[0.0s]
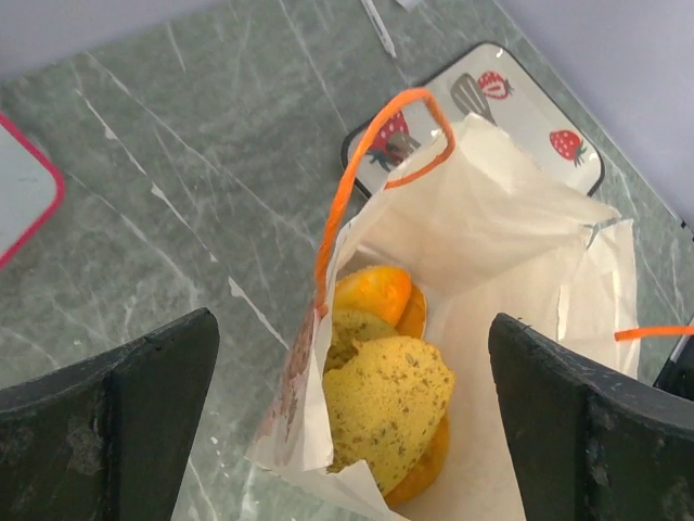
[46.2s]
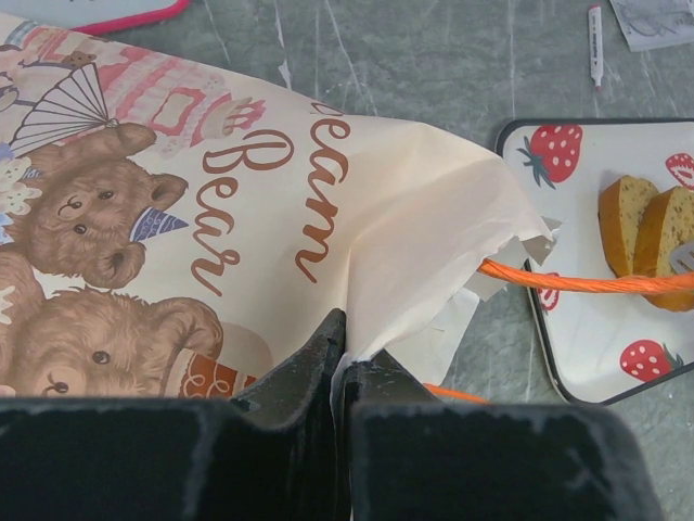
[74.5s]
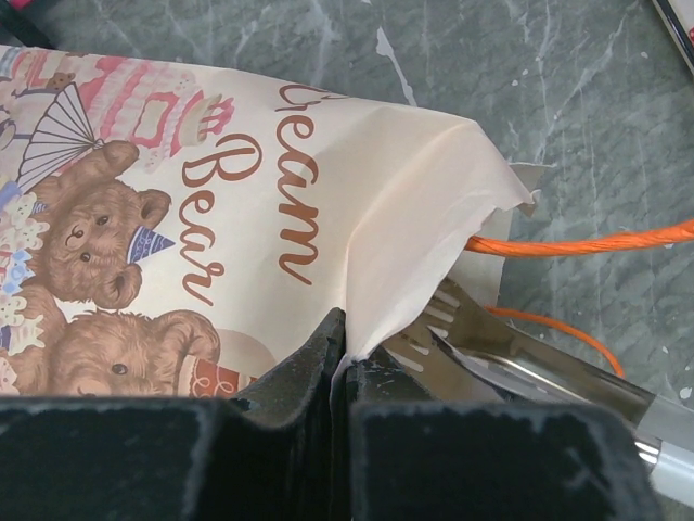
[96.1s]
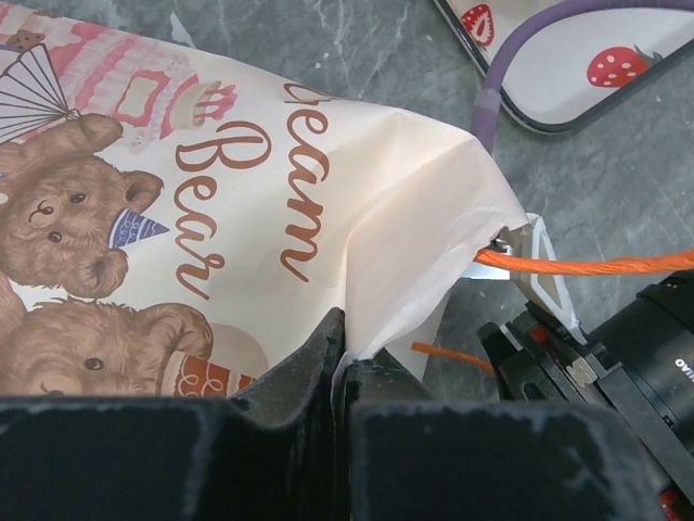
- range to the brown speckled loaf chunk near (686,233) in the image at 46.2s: 42.6 cm
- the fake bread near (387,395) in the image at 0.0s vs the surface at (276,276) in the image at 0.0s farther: the surface at (276,276) in the image at 0.0s
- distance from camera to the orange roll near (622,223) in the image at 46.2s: 43.0 cm
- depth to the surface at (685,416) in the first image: 6.9 cm
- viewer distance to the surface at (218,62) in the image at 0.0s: 52.6 cm
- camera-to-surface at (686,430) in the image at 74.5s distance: 16.3 cm
